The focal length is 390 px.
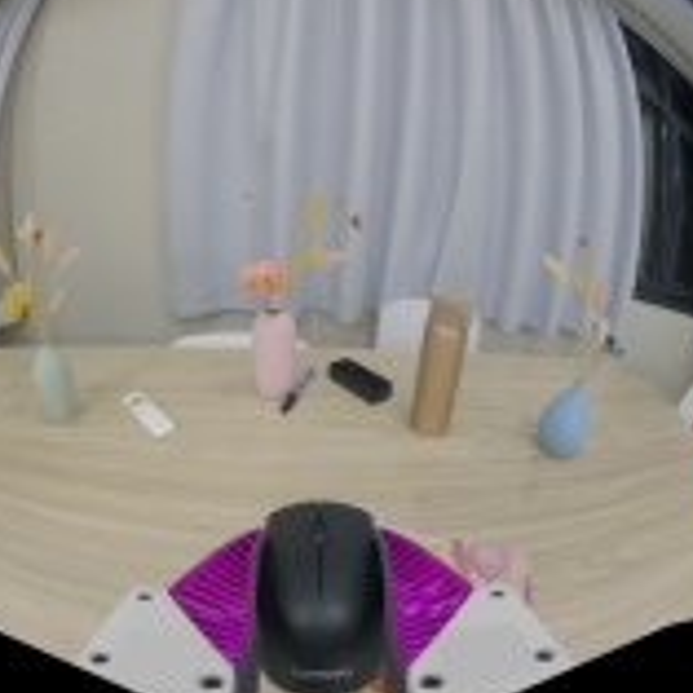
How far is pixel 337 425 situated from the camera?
58.9 centimetres

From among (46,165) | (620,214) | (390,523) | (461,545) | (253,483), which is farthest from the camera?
(620,214)

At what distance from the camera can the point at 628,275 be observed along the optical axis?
47.96 inches

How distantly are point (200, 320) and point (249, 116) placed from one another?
2.190 ft

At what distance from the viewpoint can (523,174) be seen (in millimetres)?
1053

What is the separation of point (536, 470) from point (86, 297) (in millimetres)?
1386

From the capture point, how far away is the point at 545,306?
4.120 feet

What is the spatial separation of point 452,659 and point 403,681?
1.2 cm

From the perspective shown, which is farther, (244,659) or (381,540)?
(381,540)

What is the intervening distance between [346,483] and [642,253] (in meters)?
1.668

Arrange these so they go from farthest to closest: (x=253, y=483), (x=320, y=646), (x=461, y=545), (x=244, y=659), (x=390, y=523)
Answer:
(x=253, y=483), (x=390, y=523), (x=461, y=545), (x=320, y=646), (x=244, y=659)

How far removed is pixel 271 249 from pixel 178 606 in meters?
1.041

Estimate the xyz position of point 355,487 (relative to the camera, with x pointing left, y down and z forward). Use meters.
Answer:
(-0.012, 0.177, 0.466)

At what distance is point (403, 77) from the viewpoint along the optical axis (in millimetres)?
936

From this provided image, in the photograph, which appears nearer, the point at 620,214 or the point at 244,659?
the point at 244,659

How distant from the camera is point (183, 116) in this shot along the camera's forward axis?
2.848 feet

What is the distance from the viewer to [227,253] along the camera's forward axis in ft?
3.632

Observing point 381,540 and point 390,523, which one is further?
point 390,523

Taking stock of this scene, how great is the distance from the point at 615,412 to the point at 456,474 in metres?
0.487

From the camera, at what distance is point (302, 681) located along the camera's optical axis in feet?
0.299

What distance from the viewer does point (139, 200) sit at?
102.2 centimetres

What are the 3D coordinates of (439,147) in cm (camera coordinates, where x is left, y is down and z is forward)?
(-28.9, -62.0, 105.8)

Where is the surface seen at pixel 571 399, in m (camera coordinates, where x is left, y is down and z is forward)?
(-0.343, 0.071, 0.512)
